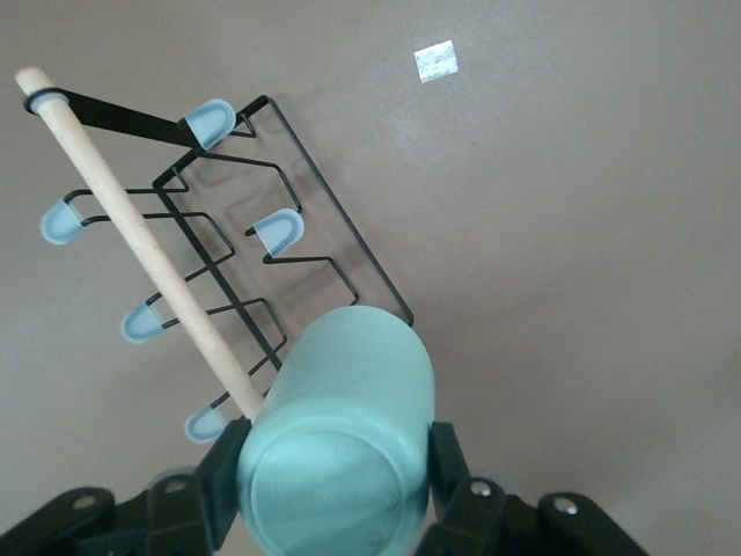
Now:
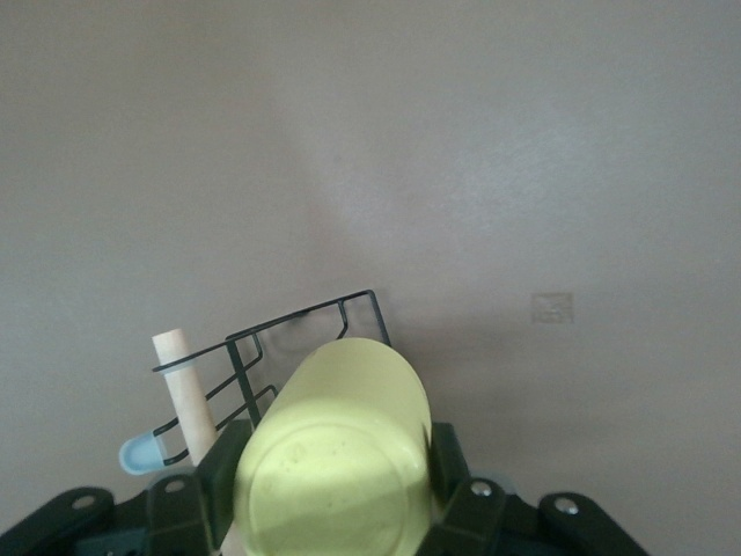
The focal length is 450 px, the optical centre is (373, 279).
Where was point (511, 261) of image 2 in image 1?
[386, 30]
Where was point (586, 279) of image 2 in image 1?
[457, 26]
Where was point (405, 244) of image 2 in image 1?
[288, 46]
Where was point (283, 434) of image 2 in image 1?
moved
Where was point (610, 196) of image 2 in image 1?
out of view
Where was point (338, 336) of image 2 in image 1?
[252, 152]
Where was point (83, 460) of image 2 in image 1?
[66, 346]
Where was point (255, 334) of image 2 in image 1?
[179, 174]
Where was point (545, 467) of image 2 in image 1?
[466, 216]
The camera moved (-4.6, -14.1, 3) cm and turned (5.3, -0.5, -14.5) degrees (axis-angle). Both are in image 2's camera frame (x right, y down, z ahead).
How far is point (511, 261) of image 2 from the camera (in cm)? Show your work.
Match in image 1: (386, 30)
Lens distortion: small
Corrected for the turn = (386, 30) rotated by (-5.3, 0.5, 14.5) degrees = (443, 92)
Parallax in y = 92 - 261 = -169 px
Pixels from centre = 92 - 279 = -187 px
Depth = (focal length * move down - pixels from centre * move ahead) / parallax = (450 * (-14.1) - (-187) * 3) / (-169) = (-6345 - (-561)) / (-169) = -5784 / (-169) = 34.2 cm
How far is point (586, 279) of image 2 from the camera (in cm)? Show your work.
Match in image 1: (457, 26)
Lens distortion: small
Corrected for the turn = (457, 26) rotated by (-5.3, 0.5, 14.5) degrees = (510, 105)
Parallax in y = 105 - 279 = -174 px
Pixels from centre = 105 - 279 = -174 px
Depth = (focal length * move down - pixels from centre * move ahead) / parallax = (450 * (-14.1) - (-174) * 3) / (-174) = (-6345 - (-522)) / (-174) = -5823 / (-174) = 33.5 cm
